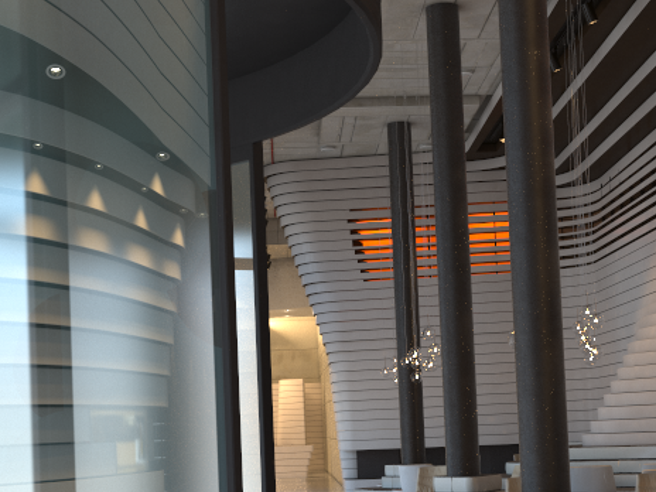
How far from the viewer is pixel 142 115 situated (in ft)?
8.90

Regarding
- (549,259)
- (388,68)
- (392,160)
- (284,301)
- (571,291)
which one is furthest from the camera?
(284,301)

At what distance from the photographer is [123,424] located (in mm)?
2574

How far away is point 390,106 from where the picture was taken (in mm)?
18663

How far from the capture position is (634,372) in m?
16.7

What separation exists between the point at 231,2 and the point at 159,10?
1.55 meters

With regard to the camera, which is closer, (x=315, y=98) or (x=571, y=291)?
(x=315, y=98)

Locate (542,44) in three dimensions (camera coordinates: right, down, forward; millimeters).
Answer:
(1638, -1528, 9649)

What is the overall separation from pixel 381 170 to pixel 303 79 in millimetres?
17636

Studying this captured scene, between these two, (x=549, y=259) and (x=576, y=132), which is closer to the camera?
(x=549, y=259)

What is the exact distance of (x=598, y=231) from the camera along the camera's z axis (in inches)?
844

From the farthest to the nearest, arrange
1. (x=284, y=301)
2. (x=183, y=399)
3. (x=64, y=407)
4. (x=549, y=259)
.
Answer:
(x=284, y=301) → (x=549, y=259) → (x=183, y=399) → (x=64, y=407)

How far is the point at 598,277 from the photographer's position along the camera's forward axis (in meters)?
20.8

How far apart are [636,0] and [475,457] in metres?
5.41

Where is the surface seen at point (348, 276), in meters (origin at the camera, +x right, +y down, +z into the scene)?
(0.37, 0.55, 22.46)

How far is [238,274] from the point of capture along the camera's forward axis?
5145 millimetres

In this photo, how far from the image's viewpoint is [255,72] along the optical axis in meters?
5.10

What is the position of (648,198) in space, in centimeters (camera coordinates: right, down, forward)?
(475, -70, 1846)

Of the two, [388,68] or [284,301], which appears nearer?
[388,68]

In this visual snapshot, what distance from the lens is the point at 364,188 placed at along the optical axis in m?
22.5

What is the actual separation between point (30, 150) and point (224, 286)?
0.51m

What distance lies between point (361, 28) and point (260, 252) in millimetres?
1160

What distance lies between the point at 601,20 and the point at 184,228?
12.9 meters
